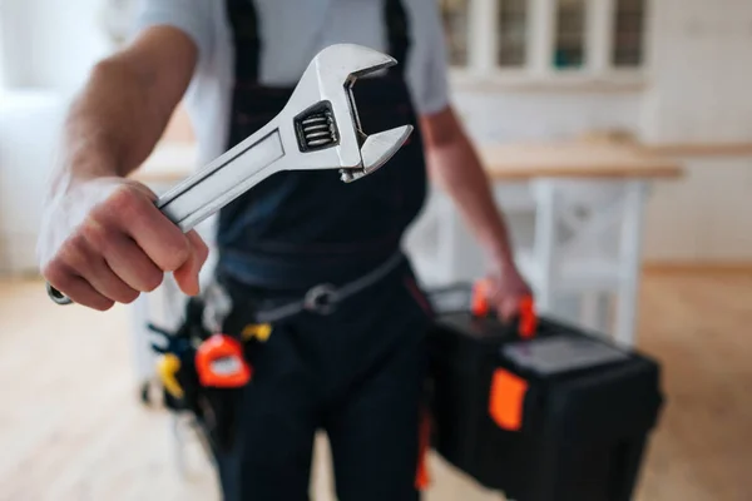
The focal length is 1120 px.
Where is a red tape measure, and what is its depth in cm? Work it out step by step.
Location: (222, 363)
Edges: (202, 343), (243, 385)
Span in the image = sqrt((243 - 202)^2 + (385 - 343)^2) = 59 px
Physical span ≈ 7.0 cm
Depth = focal length * physical span / span in the image = 1120 * 7.0 / 59 = 132.9 cm
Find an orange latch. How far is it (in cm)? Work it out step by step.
Location: (506, 400)
Edges: (505, 370), (509, 430)
Span in the image = sqrt((509 - 505)^2 + (430 - 370)^2) = 60 px
Physical span ≈ 7.9 cm
Depth = focal length * physical span / span in the image = 1120 * 7.9 / 60 = 147.5 cm
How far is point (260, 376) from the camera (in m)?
1.357
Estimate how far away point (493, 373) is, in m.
1.503
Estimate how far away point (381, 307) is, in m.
1.387
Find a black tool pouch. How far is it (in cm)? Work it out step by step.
Location: (188, 380)
Edges: (186, 304), (222, 450)
Span in the image = sqrt((222 - 186)^2 + (450 - 304)^2) = 150 px
Physical span ≈ 18.7 cm
Depth = focal length * physical span / span in the image = 1120 * 18.7 / 150 = 139.6 cm
